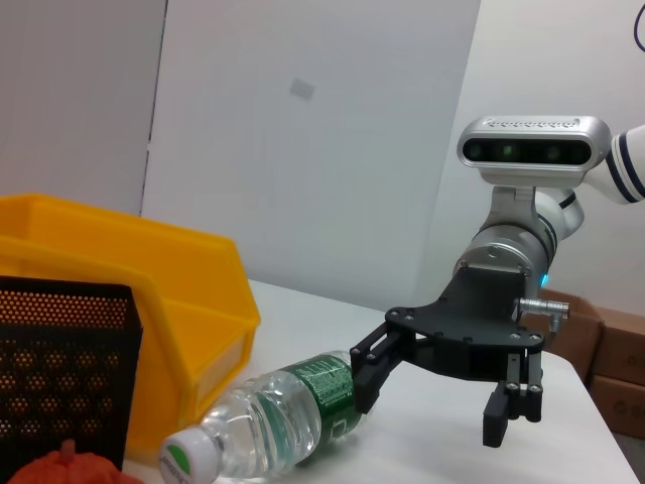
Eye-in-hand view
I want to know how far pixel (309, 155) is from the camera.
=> roughly 0.824 m
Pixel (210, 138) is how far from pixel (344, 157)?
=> roughly 0.186 m
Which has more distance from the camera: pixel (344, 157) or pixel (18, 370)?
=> pixel (344, 157)
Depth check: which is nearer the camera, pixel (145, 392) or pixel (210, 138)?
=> pixel (145, 392)
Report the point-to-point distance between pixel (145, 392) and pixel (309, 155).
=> roughly 0.504 m
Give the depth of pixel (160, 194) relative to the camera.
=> roughly 0.867 m
